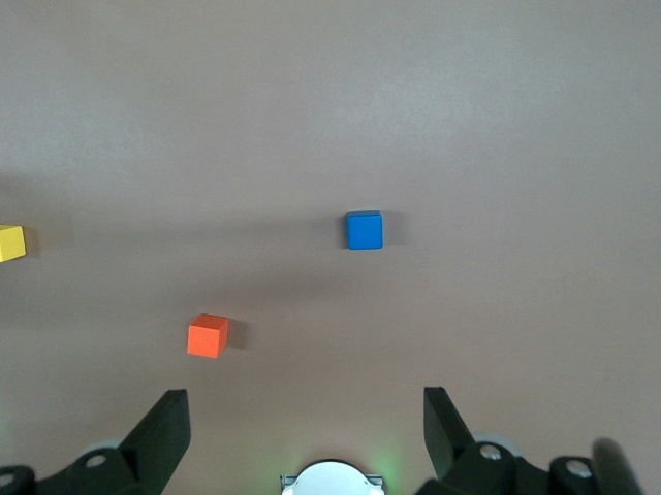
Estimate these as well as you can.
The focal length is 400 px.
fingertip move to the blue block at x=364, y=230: 5.9 cm to the right, 3.9 cm up, 41.7 cm forward.
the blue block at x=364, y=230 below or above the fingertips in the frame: Above.
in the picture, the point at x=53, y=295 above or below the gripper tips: Above.
